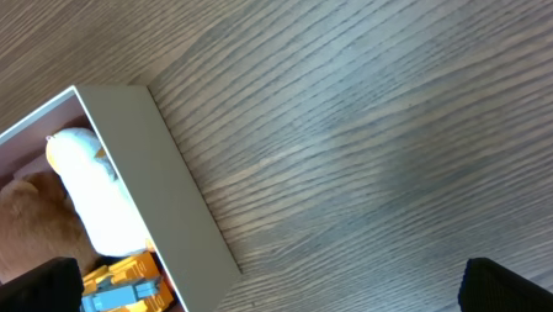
[request] I want the one farther from the camera, the spot at pixel (x=531, y=88) or the spot at pixel (x=397, y=270).
[reply] The spot at pixel (x=397, y=270)
[request] Depth estimate for the spot at pixel (x=267, y=14), please. In meters, please.
[reply] ~0.320 m
[request] Report the depth value at the spot at pixel (x=487, y=192). In meters, please.
[reply] ~0.299 m
[request] Is the camera more than 0.2 m away from the spot at pixel (x=74, y=250)?
[reply] Yes
[request] camera to the spot at pixel (x=58, y=184) distance pls
In meters, please.
[reply] ~0.359 m
